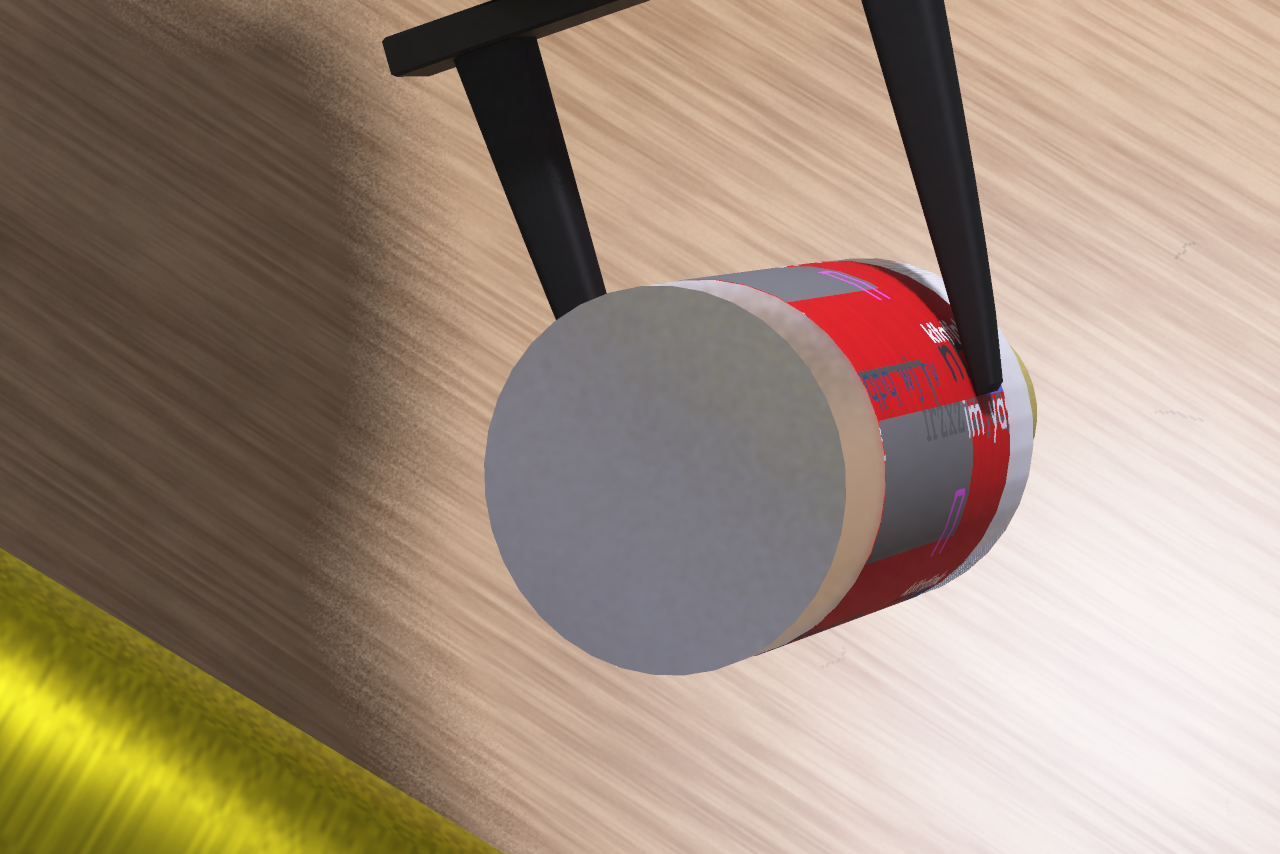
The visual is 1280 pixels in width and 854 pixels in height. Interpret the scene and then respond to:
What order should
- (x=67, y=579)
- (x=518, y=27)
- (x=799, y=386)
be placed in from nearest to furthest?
(x=799, y=386) < (x=518, y=27) < (x=67, y=579)

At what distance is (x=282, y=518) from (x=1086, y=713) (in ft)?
0.55

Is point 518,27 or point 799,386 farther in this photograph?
point 518,27

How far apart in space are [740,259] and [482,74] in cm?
26.2

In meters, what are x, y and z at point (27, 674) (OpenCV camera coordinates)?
(-0.052, 0.021, 0.345)

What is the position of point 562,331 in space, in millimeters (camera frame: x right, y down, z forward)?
(-10, -12, 535)

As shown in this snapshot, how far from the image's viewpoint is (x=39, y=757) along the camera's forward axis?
1.123 feet

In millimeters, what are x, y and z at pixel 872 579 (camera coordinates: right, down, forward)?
(31, 20, 545)

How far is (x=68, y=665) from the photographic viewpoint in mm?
348

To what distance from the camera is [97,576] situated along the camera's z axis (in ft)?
2.71

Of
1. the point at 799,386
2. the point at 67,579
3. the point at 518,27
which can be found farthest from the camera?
the point at 67,579

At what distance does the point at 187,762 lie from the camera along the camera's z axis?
0.35 meters

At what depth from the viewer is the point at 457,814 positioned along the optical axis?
2.645ft

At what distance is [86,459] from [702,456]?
0.33 meters

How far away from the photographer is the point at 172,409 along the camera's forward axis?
0.84m

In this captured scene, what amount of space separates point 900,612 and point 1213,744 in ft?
0.22

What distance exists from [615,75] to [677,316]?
0.35 meters

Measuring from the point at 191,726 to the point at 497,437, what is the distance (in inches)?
7.54

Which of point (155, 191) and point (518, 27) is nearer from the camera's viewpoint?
point (518, 27)

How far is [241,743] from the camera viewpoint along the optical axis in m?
0.35

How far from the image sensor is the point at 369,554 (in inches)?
32.58

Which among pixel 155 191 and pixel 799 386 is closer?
pixel 799 386

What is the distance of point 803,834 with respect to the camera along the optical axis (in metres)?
0.80
